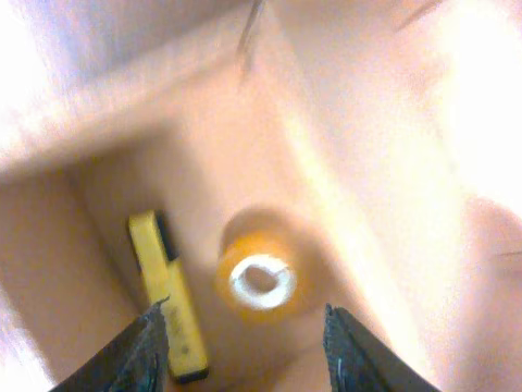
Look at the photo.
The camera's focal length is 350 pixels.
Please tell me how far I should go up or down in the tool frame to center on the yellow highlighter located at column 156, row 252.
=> Down: 6.1 cm
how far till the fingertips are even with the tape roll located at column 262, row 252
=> 12.5 cm
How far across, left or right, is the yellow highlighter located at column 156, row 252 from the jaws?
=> Left: 6.2 cm
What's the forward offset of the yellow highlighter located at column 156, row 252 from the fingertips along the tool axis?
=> 12.6 cm
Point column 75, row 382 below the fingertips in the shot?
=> Yes
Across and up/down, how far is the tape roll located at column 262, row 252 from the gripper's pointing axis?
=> Right: 0.9 cm, down: 6.0 cm
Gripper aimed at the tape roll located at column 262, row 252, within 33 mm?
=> No
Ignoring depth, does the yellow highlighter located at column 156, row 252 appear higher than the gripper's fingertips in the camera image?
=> Yes
